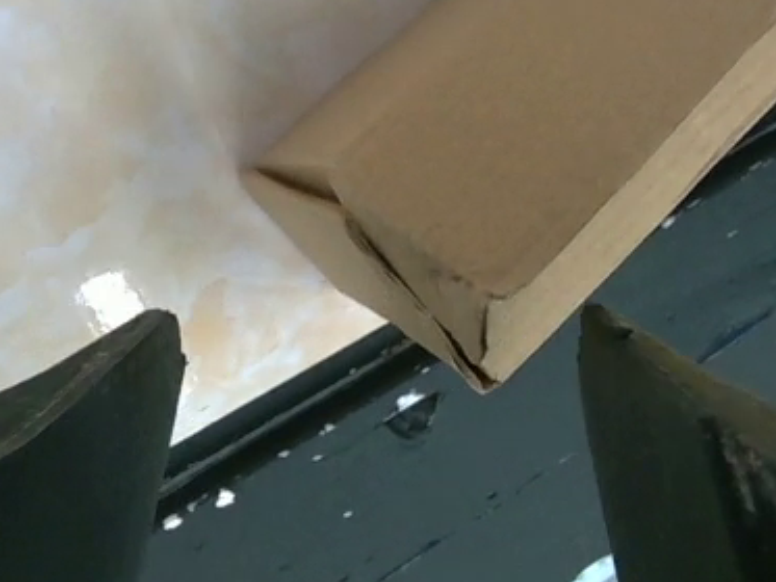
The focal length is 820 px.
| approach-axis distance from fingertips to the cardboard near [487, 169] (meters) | 0.024 |
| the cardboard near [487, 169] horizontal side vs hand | right |
